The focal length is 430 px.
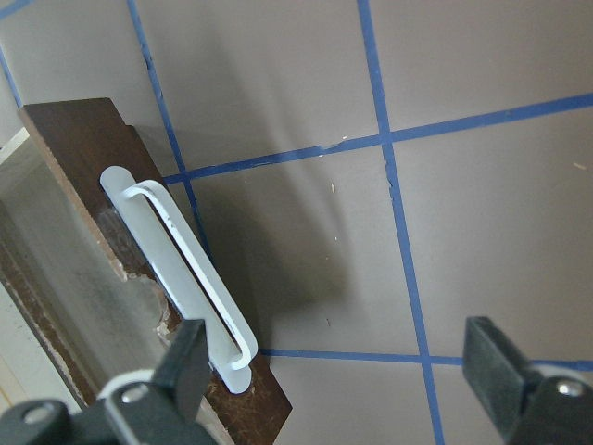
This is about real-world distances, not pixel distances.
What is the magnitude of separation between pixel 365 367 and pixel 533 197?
0.26 meters

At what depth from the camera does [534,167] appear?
1.134 ft

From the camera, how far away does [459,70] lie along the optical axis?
1.124 feet

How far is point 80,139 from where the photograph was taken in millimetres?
319

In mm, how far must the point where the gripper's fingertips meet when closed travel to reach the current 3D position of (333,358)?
362

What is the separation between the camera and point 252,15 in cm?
39.4

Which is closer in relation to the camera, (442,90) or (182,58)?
(442,90)

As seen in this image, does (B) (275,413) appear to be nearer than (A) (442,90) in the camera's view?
No

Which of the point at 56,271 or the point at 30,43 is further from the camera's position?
the point at 30,43

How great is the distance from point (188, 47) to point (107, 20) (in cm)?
10.7

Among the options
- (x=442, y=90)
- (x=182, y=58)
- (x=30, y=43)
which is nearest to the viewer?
(x=442, y=90)

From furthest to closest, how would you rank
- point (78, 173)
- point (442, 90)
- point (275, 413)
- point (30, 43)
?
point (30, 43) > point (275, 413) > point (442, 90) > point (78, 173)

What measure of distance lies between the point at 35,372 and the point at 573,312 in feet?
1.46

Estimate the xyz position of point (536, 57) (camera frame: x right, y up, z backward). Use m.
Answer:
(0.171, 0.121, -0.319)

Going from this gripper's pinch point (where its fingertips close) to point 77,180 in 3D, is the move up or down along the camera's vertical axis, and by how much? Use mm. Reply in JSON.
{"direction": "up", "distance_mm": 67}

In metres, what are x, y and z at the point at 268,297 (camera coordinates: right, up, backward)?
(-0.042, -0.089, -0.506)

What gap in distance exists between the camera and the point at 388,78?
1.202 feet

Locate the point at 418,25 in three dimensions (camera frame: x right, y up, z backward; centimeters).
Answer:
(9.0, 15.4, -34.2)

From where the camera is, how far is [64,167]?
299mm

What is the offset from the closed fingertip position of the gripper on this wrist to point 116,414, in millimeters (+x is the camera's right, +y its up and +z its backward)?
(-51, -3, 67)

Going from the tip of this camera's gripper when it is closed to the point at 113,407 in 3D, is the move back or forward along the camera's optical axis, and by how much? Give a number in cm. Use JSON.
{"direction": "back", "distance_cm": 6.5}

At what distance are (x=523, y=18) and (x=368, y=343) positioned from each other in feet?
1.10

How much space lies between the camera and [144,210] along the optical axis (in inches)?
12.91

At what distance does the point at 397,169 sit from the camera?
1.281 feet

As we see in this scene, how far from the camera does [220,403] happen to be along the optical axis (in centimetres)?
33.2

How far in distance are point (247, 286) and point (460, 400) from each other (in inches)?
10.29

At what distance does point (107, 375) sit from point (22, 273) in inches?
4.43
